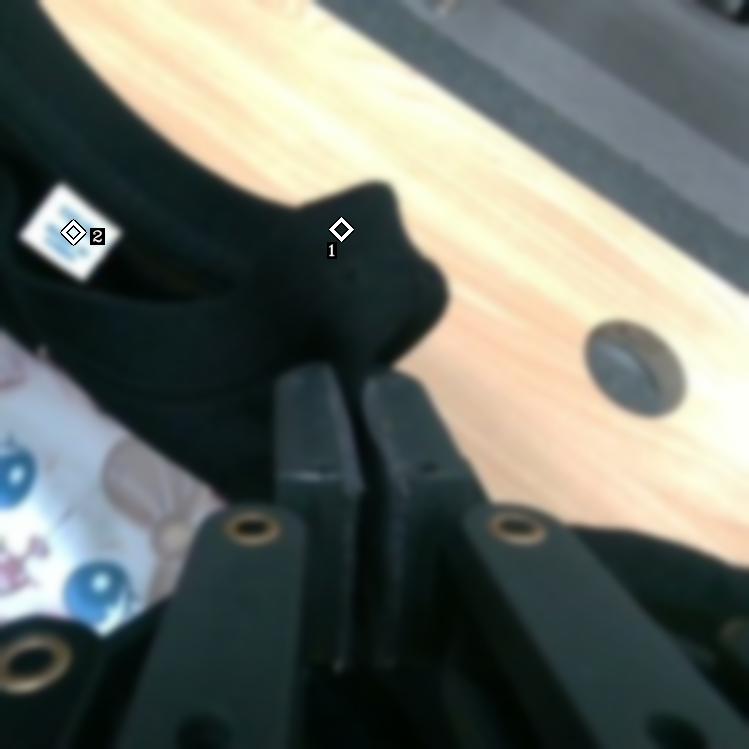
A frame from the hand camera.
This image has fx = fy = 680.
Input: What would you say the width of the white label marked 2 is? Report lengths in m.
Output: Around 0.014 m, I'd say.
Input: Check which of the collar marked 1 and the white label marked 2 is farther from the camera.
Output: My answer is the white label.
